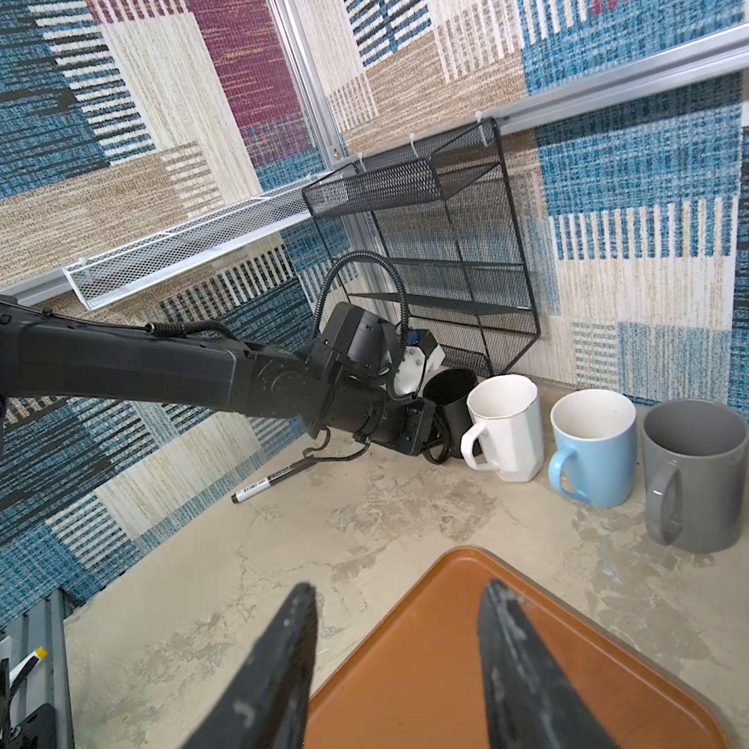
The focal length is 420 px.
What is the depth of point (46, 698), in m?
0.498
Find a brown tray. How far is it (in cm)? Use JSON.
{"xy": [403, 695], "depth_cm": 37.7}
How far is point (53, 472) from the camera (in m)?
0.639
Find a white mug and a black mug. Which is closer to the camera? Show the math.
White mug: at (515, 391), depth ~ 53.2 cm
Black mug: at (449, 388), depth ~ 61.0 cm
Comparison: 53.2 < 61.0
Answer: white mug
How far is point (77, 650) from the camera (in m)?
0.546
